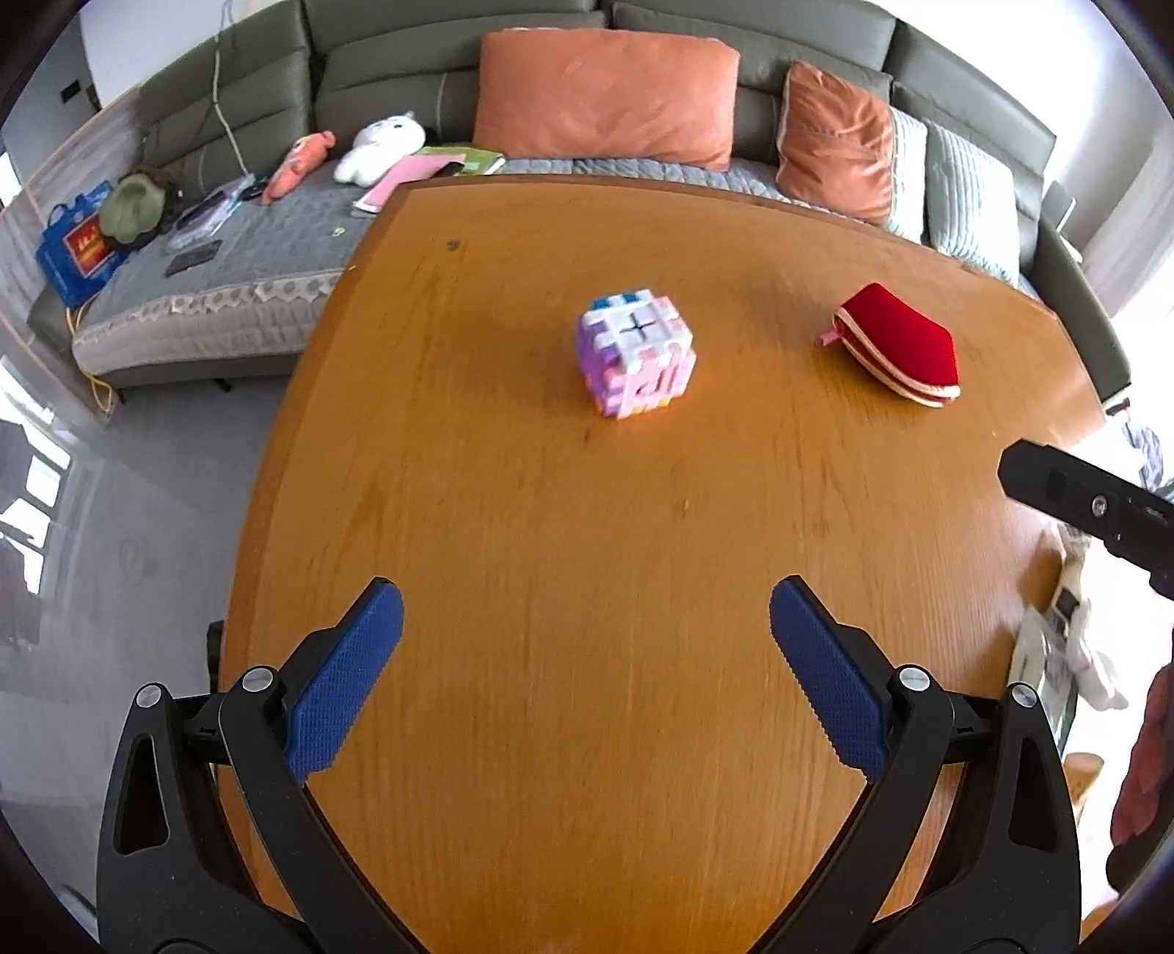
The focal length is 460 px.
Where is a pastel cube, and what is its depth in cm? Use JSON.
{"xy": [635, 351], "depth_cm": 17.5}
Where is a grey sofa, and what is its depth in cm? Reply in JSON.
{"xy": [443, 92], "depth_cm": 71.8}
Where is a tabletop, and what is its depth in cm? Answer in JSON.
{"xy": [588, 588], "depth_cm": 17.3}
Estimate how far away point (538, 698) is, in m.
0.153
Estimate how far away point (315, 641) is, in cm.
7.7
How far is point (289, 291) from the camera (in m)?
0.604
